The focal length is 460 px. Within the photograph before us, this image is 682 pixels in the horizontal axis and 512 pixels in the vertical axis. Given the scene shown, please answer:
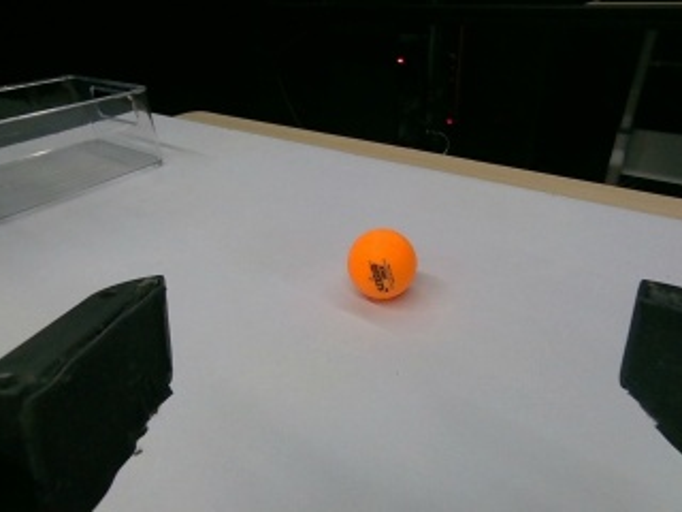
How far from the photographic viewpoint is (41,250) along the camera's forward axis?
34.5 cm

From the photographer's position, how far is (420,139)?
1672 mm

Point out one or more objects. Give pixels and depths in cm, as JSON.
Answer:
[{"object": "ball", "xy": [380, 263], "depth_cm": 25.2}, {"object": "tray", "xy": [15, 150], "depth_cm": 37.3}]

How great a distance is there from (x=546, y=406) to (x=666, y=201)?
28.9cm

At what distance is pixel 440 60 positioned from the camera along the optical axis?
1.578m

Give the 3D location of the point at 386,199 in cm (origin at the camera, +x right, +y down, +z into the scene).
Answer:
(3.9, -4.8, 39.6)

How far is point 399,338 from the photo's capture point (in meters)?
0.249

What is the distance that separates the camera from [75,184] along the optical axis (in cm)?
43.0

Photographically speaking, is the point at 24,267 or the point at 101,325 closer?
the point at 101,325

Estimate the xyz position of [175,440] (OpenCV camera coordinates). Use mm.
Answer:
(-71, 80, 200)

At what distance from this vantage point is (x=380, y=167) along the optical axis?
1.513 feet

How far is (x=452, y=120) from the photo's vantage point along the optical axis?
168.9 centimetres

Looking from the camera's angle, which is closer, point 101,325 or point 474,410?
point 101,325

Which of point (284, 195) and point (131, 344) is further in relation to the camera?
point (284, 195)

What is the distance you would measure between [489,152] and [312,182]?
4.214 ft

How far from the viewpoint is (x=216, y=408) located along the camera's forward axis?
21.4cm

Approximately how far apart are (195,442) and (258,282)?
0.118 metres

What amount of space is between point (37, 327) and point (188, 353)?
0.099m
